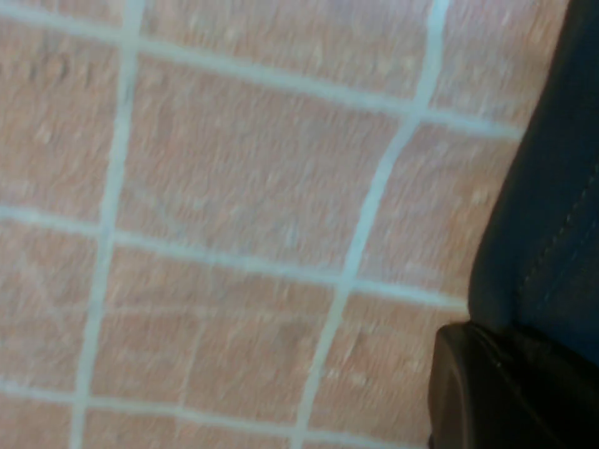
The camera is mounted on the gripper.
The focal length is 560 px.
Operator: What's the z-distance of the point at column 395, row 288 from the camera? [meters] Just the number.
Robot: 0.116
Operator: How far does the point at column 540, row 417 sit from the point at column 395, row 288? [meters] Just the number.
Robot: 0.036
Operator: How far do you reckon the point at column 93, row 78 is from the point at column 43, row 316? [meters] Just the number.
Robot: 0.049
